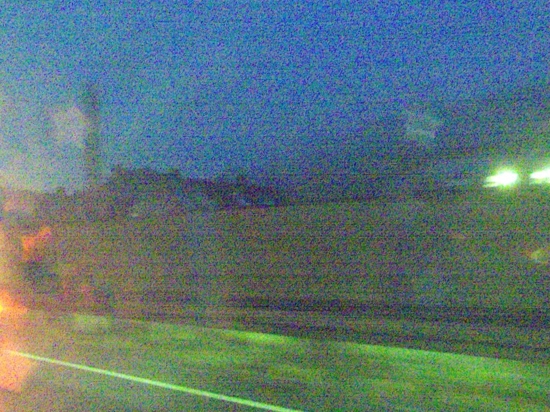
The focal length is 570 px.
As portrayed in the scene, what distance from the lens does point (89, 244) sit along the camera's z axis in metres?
11.1

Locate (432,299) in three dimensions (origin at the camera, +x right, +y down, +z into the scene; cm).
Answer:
(185, 108, 678)

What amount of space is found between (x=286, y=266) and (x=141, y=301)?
10.8ft

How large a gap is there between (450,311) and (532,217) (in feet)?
4.38

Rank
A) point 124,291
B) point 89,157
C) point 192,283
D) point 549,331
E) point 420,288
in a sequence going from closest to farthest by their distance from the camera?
1. point 549,331
2. point 420,288
3. point 192,283
4. point 124,291
5. point 89,157

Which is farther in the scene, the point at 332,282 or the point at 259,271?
the point at 259,271

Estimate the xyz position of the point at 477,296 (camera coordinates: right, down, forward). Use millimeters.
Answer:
(2240, 983, 6430)

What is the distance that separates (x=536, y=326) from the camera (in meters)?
5.11

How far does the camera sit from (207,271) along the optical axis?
9096 mm

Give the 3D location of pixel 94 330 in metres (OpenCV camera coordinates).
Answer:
(-3.32, 2.21, 10.16)

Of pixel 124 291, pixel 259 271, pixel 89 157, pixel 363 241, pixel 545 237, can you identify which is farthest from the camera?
pixel 89 157

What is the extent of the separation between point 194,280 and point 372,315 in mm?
3248

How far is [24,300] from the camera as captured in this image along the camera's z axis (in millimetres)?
7158

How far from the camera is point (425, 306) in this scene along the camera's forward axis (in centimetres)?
682

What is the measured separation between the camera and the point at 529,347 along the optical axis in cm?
508

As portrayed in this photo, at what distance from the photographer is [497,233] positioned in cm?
637

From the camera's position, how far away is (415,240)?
6940mm

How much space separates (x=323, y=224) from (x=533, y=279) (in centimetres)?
270

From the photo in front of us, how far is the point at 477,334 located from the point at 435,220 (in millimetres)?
1689

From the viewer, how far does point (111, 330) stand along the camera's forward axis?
1000 centimetres

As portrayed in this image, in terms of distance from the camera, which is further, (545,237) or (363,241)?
(363,241)

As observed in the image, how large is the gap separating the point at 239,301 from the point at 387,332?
320 cm

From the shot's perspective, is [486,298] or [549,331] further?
[486,298]
